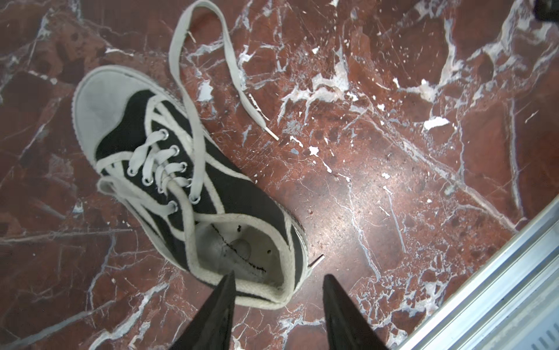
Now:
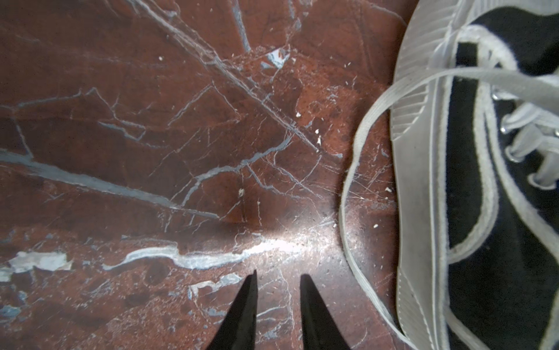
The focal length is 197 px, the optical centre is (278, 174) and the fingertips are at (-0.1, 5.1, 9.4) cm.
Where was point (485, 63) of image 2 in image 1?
[113, 172]
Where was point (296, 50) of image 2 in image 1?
[83, 197]
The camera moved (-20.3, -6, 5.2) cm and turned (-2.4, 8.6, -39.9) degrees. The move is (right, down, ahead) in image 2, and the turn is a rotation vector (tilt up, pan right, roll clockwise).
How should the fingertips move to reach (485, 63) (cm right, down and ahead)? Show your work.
Same point in image 1: (113, 172)
Lens distortion: small
Without the rotation = (113, 172) rotated by (2.4, -8.6, 39.9) degrees = (106, 30)
Parallax in x = 106 - 485 = -379 px
Pixels from centre = 106 - 278 = -172 px
Depth = (focal length · move right - pixels from centre · move ahead) / parallax = (197 · (-20.3) - (-172) · 5.2) / (-379) = (-3999.1 - (-894.4)) / (-379) = -3104.7 / (-379) = 8.2 cm
Right of the camera ≈ 8.7 cm
Down from the camera ≈ -4.3 cm
Offset = (right, down, depth) - fingertips = (8.7, -4.3, 8.2) - (-0.1, 5.1, 9.4) = (8.8, -9.4, -1.2) cm
Between the fingers? no
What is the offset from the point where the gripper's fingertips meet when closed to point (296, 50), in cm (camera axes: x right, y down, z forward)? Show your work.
Same point in image 1: (83, 197)
Lens distortion: small
Without the rotation = (83, 197) rotated by (2.4, -8.6, 39.9) degrees = (55, 26)
Parallax in x = 55 - 296 = -241 px
Pixels from centre = 55 - 278 = -223 px
Depth = (focal length · move right - pixels from centre · move ahead) / parallax = (197 · (-20.3) - (-223) · 5.2) / (-241) = (-3999.1 - (-1159.6)) / (-241) = -2839.5 / (-241) = 11.8 cm
Right of the camera ≈ 1.1 cm
Down from the camera ≈ -7.0 cm
Offset = (right, down, depth) - fingertips = (1.1, -7.0, 11.8) - (-0.1, 5.1, 9.4) = (1.2, -12.1, 2.4) cm
Between the fingers? no
